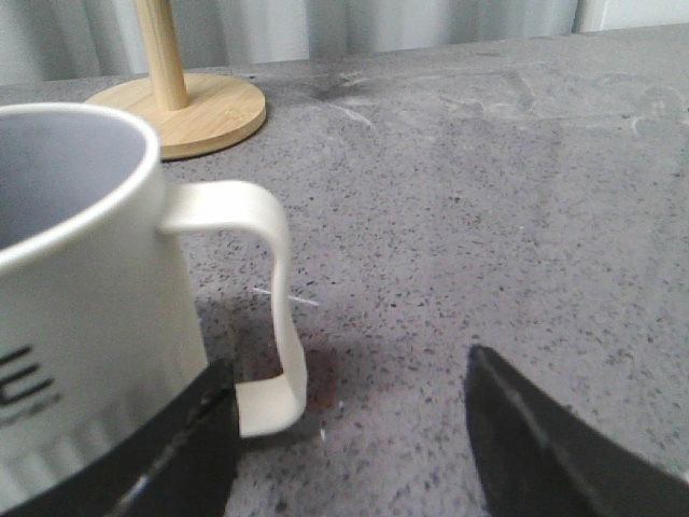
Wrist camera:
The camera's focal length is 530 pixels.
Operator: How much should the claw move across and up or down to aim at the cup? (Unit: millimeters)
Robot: left 49 and up 16
